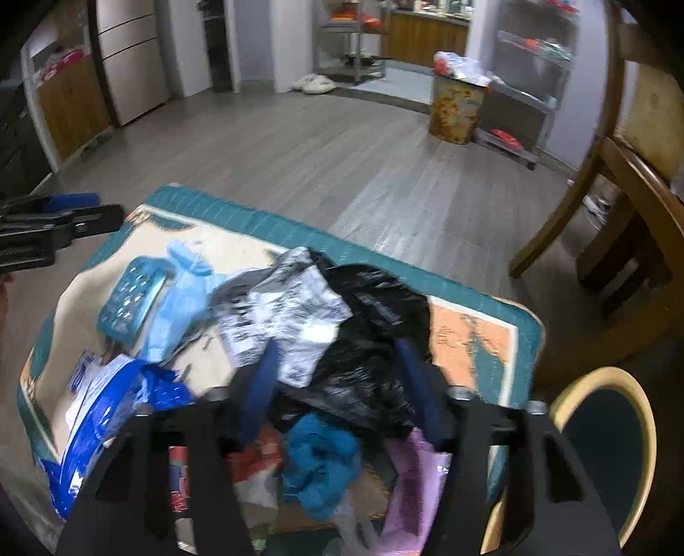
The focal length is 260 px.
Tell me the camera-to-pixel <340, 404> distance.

approx. 11.1 centimetres

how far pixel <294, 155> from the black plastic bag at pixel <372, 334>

approx. 82.4 centimetres

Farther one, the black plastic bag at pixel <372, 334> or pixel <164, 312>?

pixel <164, 312>

